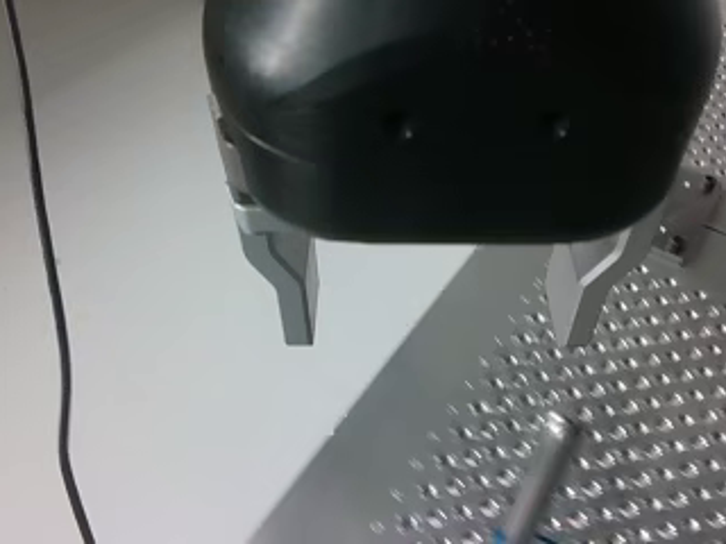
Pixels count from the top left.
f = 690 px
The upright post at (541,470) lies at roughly 22.1 cm from the camera.
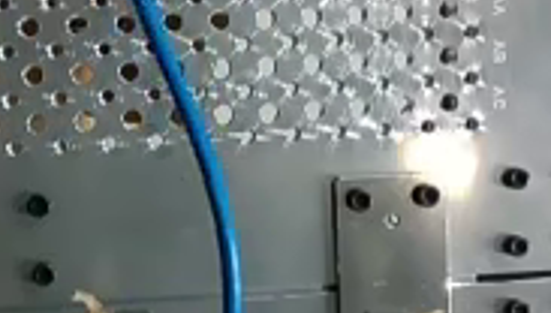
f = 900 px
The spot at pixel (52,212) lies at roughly 38.6 cm from the camera.
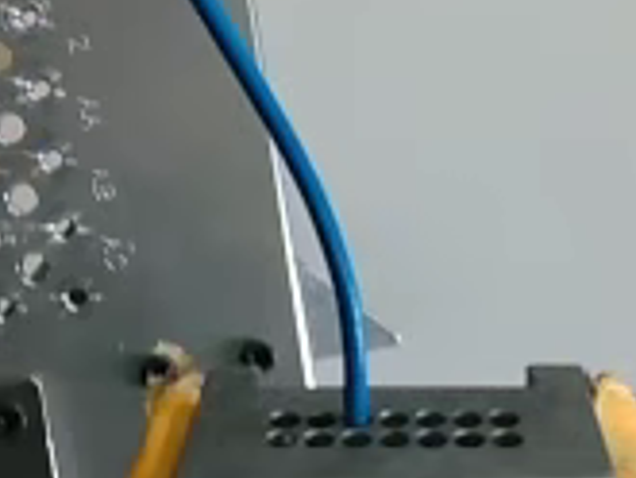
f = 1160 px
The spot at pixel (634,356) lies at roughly 38.5 cm from the camera.
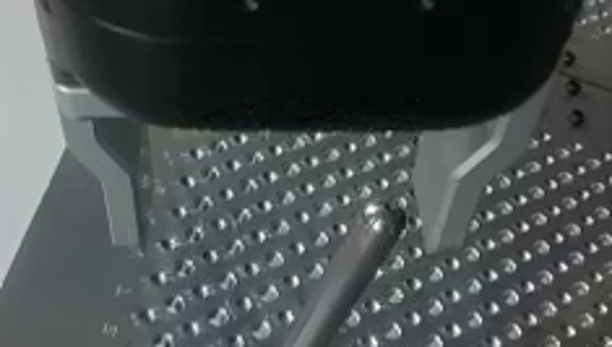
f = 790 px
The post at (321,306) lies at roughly 22.1 cm from the camera.
